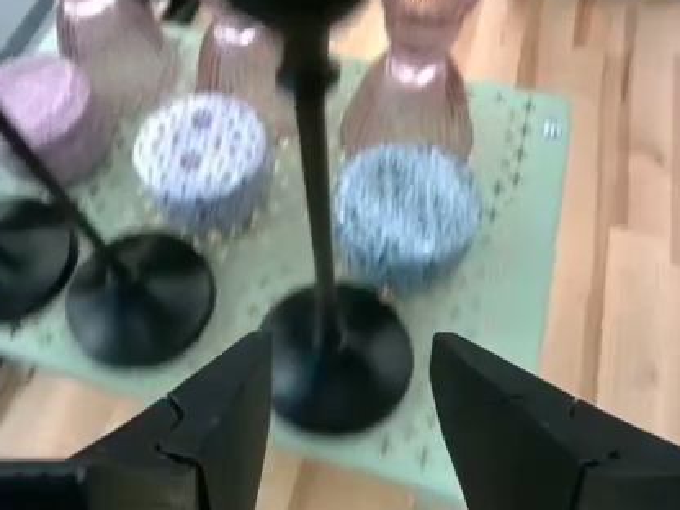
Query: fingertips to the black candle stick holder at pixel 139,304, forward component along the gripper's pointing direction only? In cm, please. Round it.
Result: 11 cm or so.
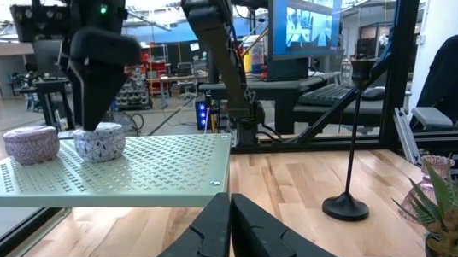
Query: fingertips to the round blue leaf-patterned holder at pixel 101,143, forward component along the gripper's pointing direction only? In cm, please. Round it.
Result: 25 cm or so.
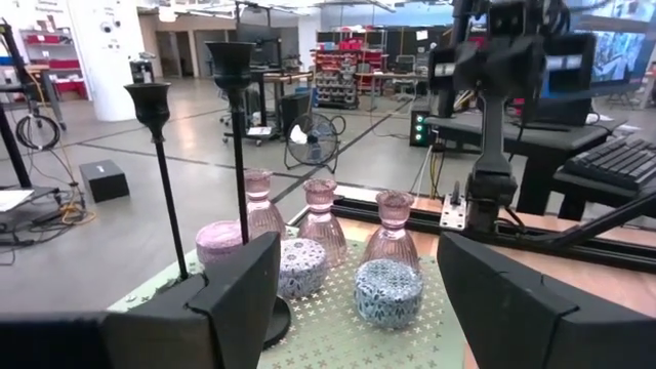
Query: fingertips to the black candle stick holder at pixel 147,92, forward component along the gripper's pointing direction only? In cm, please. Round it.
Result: 15 cm or so.
